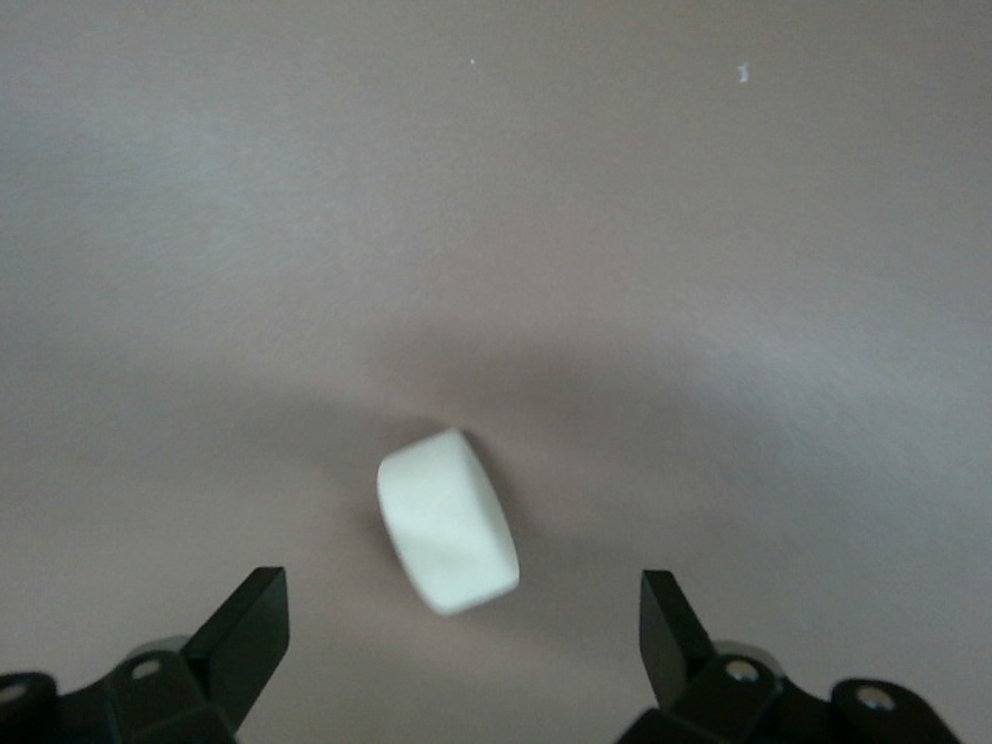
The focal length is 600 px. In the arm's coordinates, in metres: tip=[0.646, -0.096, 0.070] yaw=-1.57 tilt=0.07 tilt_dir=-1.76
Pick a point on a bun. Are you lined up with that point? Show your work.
Bun: at (448, 520)
Where the gripper would land: (462, 545)
Error right in the image ~ -0.005 m
Error up in the image ~ 0.009 m
Image right, in the arm's axes = (cos(yaw), sin(yaw)) = (cos(-1.57), sin(-1.57)) = (0.001, -1.000)
Image up, in the arm's axes = (-sin(yaw), cos(yaw)) = (1.000, 0.001)
Move = error right * image right + error up * image up = -0.005 * (0.001, -1.000) + 0.009 * (1.000, 0.001) = (0.009, 0.005) m
New position = tip + move = (0.646, -0.096) + (0.009, 0.005) = (0.655, -0.091) m
Length of the move = sqrt(0.009**2 + 0.005**2) = 0.010 m
Lined up (within 0.02 m)? 0.010 < 0.02, so yes
